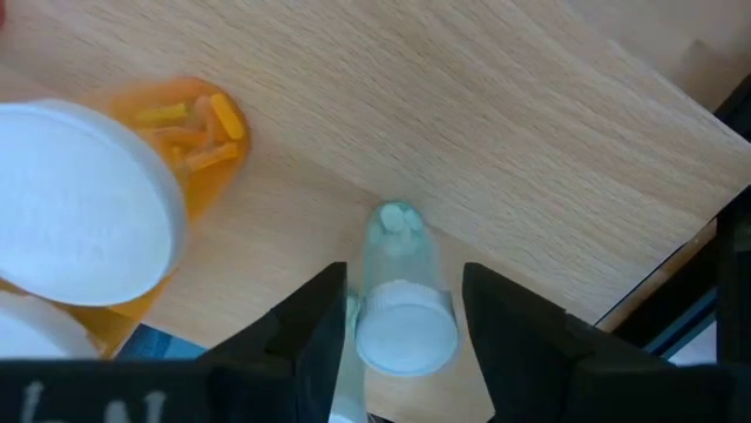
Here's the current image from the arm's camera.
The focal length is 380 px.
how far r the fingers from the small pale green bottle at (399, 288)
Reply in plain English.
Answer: Around 15 mm to the small pale green bottle at (399, 288).
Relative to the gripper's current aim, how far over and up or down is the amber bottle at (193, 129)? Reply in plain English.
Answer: Move the gripper 70 mm left and 37 mm up.
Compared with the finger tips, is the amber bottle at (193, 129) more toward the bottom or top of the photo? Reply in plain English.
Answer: The amber bottle at (193, 129) is nearer the top of the photo than the finger tips.
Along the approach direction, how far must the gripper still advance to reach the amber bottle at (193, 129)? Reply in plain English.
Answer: 30 mm ahead.
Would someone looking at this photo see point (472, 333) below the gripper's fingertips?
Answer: Yes.
